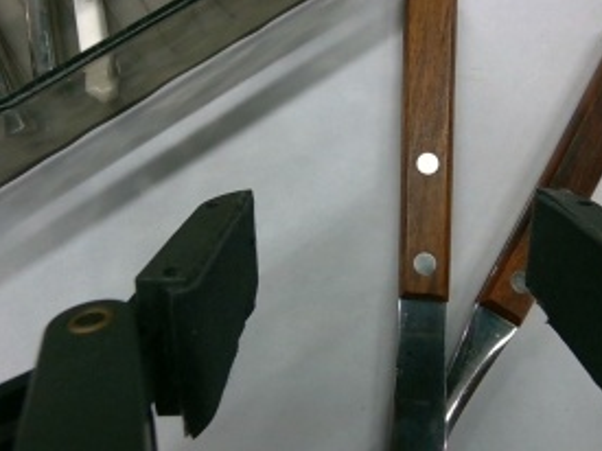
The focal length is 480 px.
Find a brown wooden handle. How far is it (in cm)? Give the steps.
Pixel: (430, 42)
Opposite edges: (403, 137), (451, 139)
Apparent size = √((451 − 403)² + (139 − 137)²) = 48 px
Actual size ≈ 1.4 cm
Distance = focal length × actual size ÷ apparent size = 480 × 1.4 ÷ 48 = 14.0 cm
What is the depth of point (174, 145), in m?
0.141
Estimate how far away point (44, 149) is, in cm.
13.3
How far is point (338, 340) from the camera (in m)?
0.132
